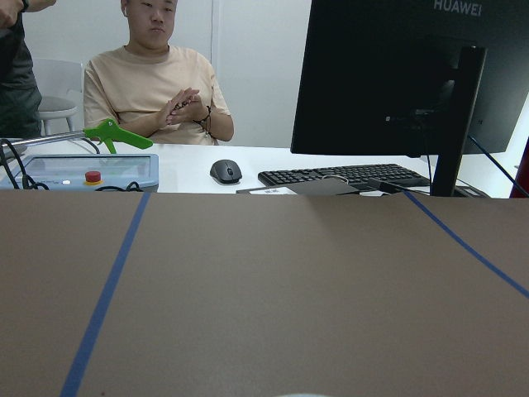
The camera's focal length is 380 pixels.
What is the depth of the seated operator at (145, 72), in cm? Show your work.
Real size ≈ 46.3 cm
Opposite edges: (84, 72), (214, 72)
Apparent size = 214 - 84 = 130 px
Distance from the camera = focal length × real size / apparent size = 380 × 46.3 / 130 = 135.3 cm
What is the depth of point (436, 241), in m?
0.488
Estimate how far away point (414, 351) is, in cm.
29.9
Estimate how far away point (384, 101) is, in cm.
68.6
